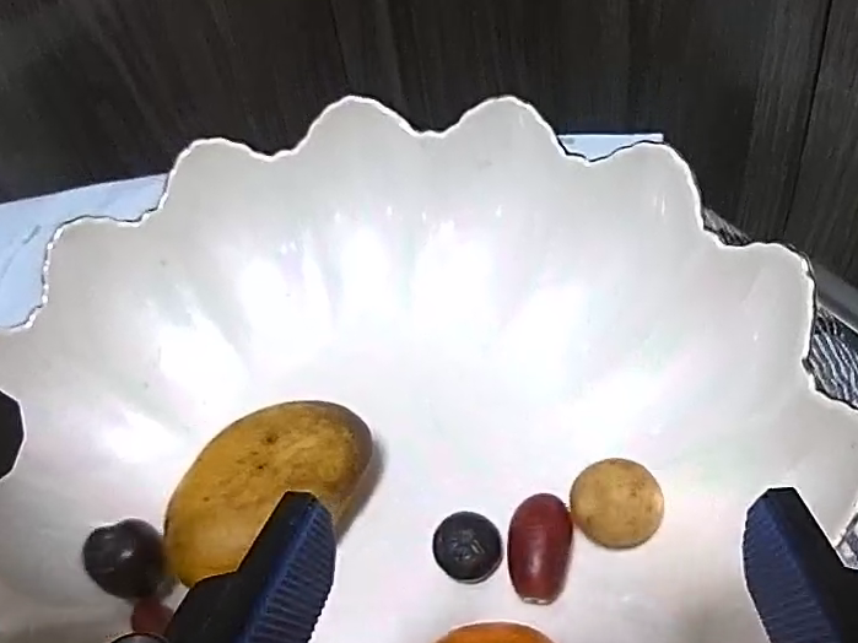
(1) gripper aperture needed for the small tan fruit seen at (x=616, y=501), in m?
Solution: 0.028 metres
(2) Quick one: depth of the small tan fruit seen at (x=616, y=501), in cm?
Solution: 21.1 centimetres
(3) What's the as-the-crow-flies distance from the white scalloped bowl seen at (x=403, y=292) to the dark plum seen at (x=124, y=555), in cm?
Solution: 14.2 centimetres
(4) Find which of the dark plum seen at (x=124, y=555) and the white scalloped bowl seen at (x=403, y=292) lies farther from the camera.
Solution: The white scalloped bowl
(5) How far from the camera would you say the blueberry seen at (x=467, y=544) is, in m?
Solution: 0.215 metres
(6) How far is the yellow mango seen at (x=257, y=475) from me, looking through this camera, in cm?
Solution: 20.6 centimetres
